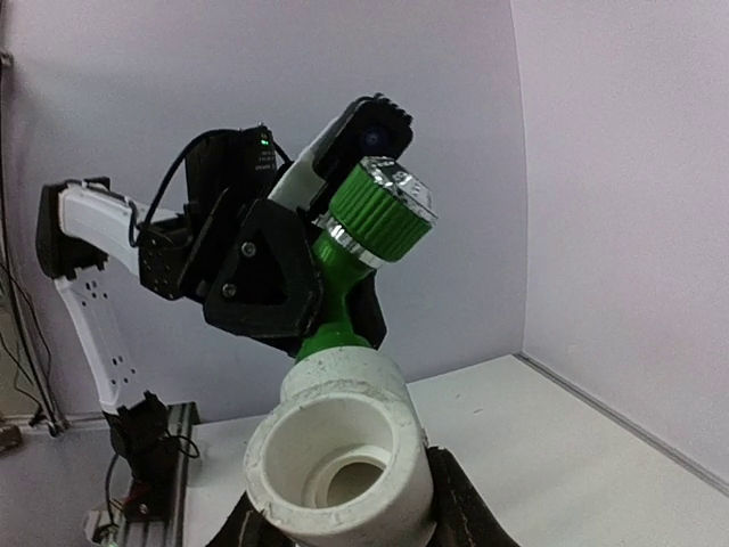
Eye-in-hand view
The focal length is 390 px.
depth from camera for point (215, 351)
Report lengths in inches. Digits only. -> 26.9
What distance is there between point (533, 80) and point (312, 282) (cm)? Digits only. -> 78.5
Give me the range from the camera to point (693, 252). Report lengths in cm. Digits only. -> 42.7
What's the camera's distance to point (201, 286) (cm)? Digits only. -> 19.4
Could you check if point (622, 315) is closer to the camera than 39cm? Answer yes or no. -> no
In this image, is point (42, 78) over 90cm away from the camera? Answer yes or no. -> no
